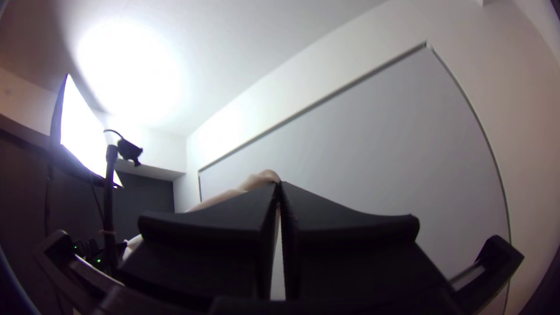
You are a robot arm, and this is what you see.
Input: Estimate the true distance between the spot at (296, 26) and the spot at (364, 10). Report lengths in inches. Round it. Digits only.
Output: 18
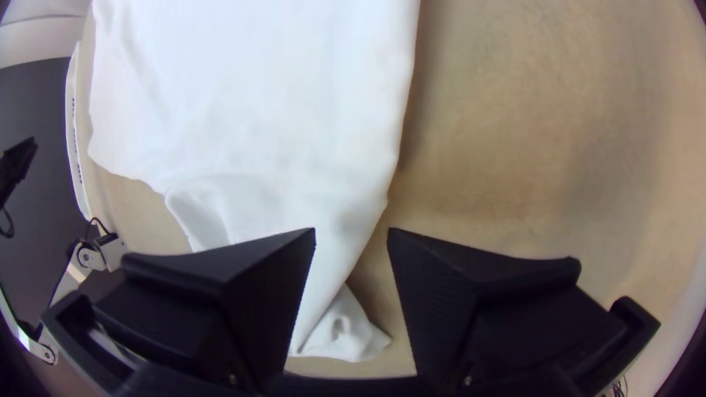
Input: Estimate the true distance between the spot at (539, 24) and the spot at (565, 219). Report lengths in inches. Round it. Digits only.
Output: 4
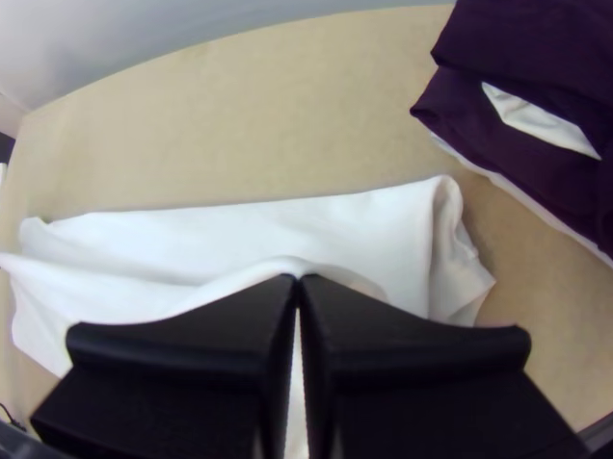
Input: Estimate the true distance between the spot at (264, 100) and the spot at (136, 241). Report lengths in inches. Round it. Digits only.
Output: 7
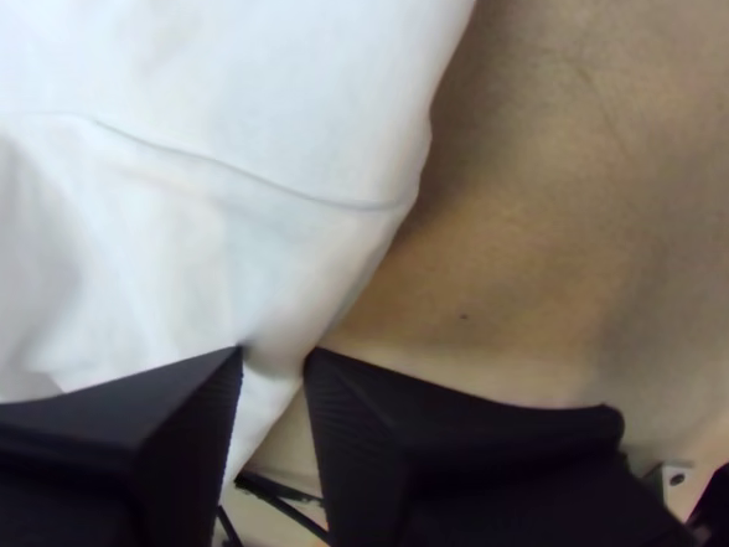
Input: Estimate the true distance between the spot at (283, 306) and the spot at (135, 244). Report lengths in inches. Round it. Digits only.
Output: 2
